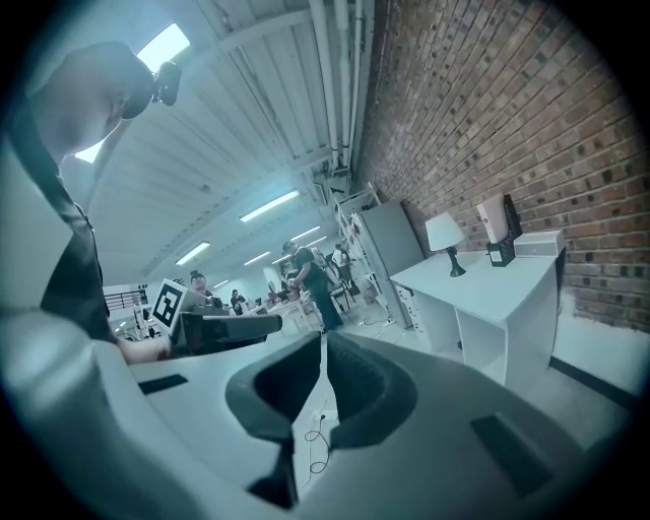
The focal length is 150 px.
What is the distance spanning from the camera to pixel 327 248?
4.499 metres

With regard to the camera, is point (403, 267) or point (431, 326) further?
point (403, 267)

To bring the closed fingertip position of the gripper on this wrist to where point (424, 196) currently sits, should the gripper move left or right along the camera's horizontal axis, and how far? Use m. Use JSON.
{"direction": "right", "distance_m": 0.948}

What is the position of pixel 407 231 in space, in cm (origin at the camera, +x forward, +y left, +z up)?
(160.9, -95.9, 32.1)

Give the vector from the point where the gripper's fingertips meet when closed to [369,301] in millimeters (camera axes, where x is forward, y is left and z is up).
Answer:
(2953, -954, -820)

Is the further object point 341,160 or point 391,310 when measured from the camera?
point 341,160

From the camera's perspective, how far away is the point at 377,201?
7.014 feet

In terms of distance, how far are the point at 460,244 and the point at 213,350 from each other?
156.0 centimetres

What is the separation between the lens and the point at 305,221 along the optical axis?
3.937 meters

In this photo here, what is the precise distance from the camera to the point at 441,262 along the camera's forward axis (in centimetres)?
109.0

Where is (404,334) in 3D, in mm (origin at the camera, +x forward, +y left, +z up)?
(1531, -925, -862)

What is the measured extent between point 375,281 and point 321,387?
1.504 metres

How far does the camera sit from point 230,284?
396.3 cm

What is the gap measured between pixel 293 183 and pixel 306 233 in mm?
1420

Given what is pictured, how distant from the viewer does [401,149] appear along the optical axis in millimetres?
1180

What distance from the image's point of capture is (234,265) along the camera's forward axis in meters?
3.904

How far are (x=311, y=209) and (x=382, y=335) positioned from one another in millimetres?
3327

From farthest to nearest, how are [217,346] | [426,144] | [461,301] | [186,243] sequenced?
1. [186,243]
2. [426,144]
3. [461,301]
4. [217,346]

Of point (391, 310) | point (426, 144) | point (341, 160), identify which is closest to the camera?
point (426, 144)

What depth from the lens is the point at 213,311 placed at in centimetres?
21.0

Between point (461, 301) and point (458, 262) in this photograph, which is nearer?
point (461, 301)

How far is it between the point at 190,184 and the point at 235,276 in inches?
111.93

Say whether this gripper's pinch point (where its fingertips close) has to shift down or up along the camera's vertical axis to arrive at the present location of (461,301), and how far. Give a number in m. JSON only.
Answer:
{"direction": "down", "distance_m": 0.122}

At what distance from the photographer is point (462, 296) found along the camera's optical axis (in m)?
0.526

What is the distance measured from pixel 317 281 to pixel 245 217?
176.2 cm

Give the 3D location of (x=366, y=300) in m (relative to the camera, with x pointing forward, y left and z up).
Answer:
(3.094, -0.890, -0.858)

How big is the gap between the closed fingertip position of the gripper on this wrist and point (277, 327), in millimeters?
158
